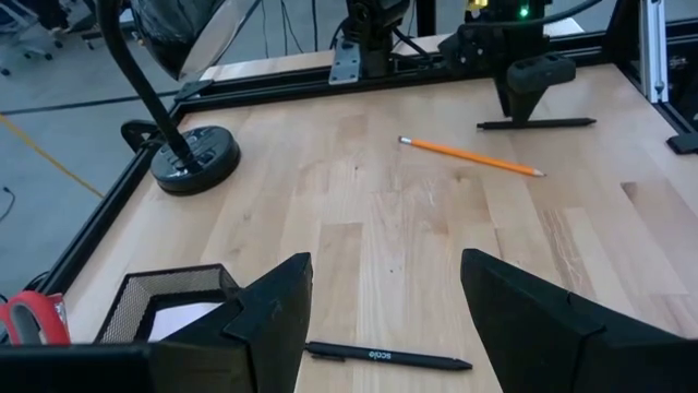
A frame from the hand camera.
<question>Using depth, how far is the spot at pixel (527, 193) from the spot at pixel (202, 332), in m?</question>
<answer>Roughly 0.400 m</answer>
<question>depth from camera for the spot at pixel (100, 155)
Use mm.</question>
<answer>Roughly 2315 mm</answer>
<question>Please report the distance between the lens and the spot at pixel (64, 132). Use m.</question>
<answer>Roughly 2.621 m</answer>
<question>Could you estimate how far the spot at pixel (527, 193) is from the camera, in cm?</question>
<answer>Roughly 39.2 cm</answer>
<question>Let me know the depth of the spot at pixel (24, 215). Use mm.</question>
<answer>Roughly 2016 mm</answer>
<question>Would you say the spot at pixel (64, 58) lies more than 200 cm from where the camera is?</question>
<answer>Yes</answer>
